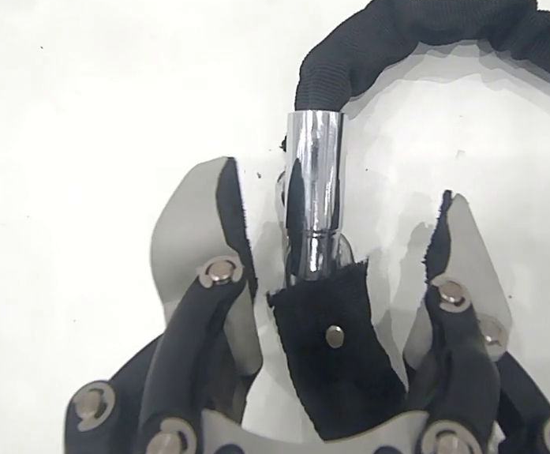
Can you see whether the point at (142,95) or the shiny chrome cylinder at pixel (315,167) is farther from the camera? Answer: The point at (142,95) is more distant.
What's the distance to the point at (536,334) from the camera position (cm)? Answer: 12.0 centimetres.
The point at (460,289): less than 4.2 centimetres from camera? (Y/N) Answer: N.
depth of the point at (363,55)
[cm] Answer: Maybe 13.3 centimetres.
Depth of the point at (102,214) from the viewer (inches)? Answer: That's 6.2 inches.
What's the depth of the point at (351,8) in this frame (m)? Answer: The camera is 0.155 metres from the point at (351,8).
